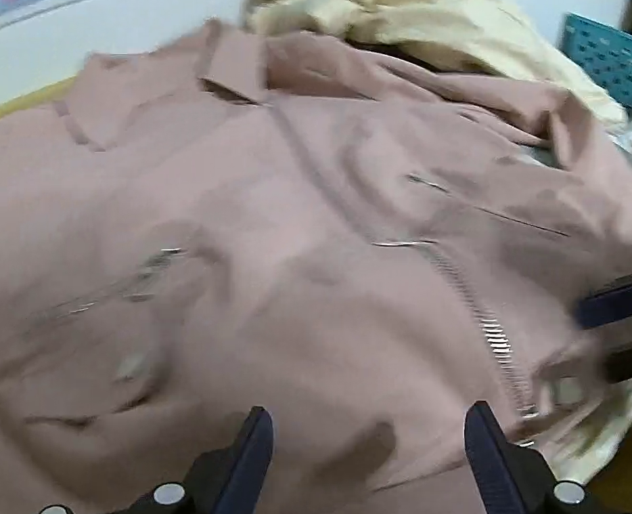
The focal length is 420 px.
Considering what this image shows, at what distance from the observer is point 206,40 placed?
0.40 m

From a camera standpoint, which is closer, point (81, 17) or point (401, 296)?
point (401, 296)

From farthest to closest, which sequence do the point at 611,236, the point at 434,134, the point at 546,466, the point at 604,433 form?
1. the point at 434,134
2. the point at 611,236
3. the point at 604,433
4. the point at 546,466

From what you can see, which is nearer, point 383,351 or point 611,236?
point 383,351

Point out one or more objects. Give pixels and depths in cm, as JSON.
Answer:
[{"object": "pink zip jacket", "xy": [258, 249], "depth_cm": 21.0}, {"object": "blue basket", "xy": [616, 59], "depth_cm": 62.4}, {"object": "cream garment", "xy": [434, 12], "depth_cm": 36.0}]

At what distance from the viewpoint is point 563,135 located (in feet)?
1.12

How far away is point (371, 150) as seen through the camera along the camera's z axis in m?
0.29

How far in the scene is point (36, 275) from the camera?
0.640ft

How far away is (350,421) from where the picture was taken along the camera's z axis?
129 mm

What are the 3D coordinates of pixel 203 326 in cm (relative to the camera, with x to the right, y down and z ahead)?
(-4.8, 2.8, 17.0)

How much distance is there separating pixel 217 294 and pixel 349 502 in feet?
0.35

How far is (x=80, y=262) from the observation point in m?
0.20

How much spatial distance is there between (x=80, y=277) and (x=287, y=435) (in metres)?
0.14

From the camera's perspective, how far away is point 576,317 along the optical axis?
17.9 cm

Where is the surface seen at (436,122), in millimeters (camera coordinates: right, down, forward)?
(97, -115, 326)

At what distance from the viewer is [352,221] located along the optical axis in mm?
235

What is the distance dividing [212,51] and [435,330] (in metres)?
0.37

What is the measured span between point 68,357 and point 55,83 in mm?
357
